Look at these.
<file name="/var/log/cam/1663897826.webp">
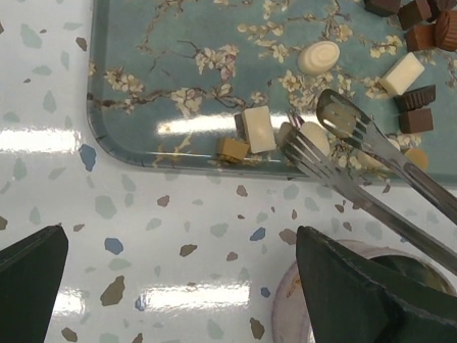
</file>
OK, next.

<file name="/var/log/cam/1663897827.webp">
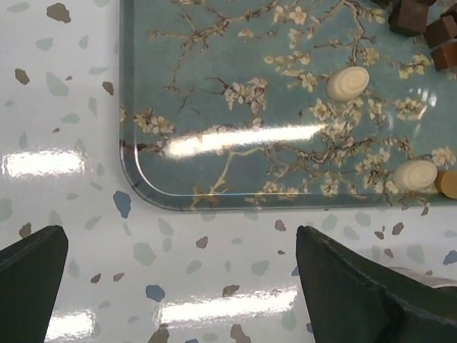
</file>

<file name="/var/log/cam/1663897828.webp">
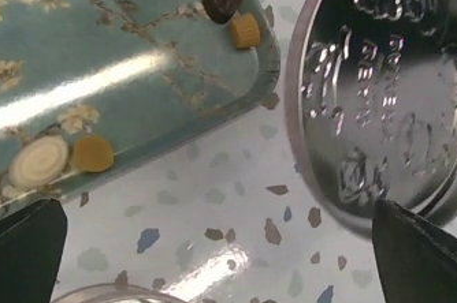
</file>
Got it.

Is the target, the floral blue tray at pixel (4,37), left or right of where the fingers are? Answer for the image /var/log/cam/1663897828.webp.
left
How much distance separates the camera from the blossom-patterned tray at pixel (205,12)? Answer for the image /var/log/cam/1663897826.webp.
33.4cm
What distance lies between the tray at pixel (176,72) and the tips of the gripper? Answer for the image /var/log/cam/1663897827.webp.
19.8cm
